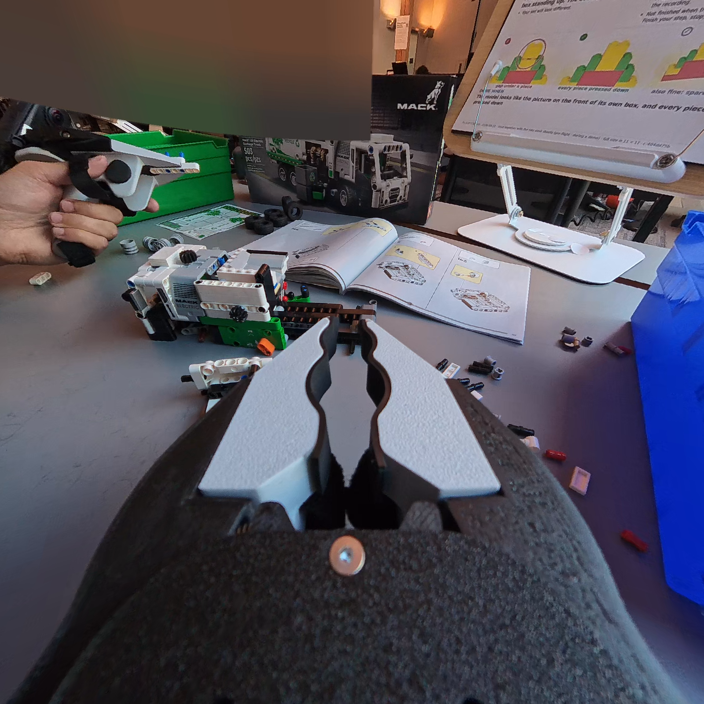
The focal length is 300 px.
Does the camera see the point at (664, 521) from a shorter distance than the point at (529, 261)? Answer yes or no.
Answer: Yes
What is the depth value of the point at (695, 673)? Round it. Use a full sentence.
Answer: In this image, the depth of the point at (695, 673) is roughly 12 centimetres.
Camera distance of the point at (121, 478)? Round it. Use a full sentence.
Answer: The camera is separated from the point at (121, 478) by 18 centimetres.
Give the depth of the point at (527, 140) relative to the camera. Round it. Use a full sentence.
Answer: Along the camera's viewing axis, the point at (527, 140) is 33 centimetres out.
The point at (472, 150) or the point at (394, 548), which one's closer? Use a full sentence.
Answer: In the comparison between the point at (394, 548) and the point at (472, 150), the closer to the camera is the point at (394, 548).
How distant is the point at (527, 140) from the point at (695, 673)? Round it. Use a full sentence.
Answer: The Euclidean distance from the point at (695, 673) to the point at (527, 140) measures 43 centimetres.
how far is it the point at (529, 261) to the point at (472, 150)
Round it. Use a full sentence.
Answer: Measured point to point, the point at (529, 261) and the point at (472, 150) are 17 centimetres apart.
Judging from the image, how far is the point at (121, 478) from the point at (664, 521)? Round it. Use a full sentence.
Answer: The direct distance between the point at (121, 478) and the point at (664, 521) works out to 31 centimetres.
